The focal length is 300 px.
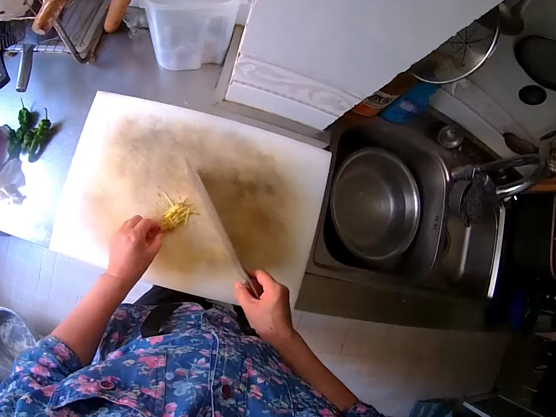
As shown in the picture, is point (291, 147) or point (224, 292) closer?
point (224, 292)

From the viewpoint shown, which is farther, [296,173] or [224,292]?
[296,173]

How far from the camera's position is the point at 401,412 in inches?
59.47

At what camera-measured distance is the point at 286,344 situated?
1.270 ft

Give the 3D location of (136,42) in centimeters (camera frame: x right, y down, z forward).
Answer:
(-30.7, -39.5, 56.0)

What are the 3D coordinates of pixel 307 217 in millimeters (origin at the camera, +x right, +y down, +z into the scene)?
(59, 17, 593)

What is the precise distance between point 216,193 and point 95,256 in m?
0.260

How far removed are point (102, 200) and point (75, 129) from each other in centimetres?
16.9

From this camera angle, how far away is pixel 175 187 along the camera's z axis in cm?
52.6

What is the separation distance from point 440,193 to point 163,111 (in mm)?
759

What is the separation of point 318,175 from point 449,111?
0.475 m

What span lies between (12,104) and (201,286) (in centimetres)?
59.6

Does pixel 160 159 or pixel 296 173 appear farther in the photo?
pixel 296 173

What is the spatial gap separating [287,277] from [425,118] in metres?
0.561

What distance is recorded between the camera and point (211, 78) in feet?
1.921

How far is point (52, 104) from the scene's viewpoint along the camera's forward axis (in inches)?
19.15

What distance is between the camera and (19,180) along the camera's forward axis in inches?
17.77

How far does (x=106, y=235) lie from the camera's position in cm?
48.2

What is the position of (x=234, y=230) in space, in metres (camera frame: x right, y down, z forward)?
(-0.077, 0.040, 0.531)

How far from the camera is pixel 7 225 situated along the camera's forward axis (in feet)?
1.396

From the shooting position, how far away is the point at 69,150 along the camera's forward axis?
48.0cm
